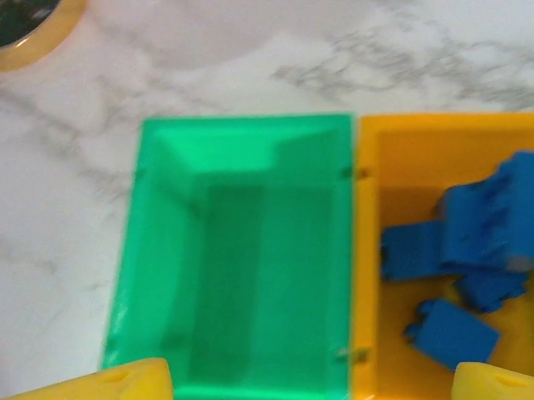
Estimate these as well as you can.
Seen in the photo, is the yellow-orange bin at (465, 125) positioned left or right of the green bin at (242, 290)?
Right.
To reach the green bin at (242, 290), which vertical direction in the picture must the yellow-orange bin at (465, 125) travel?
Down.
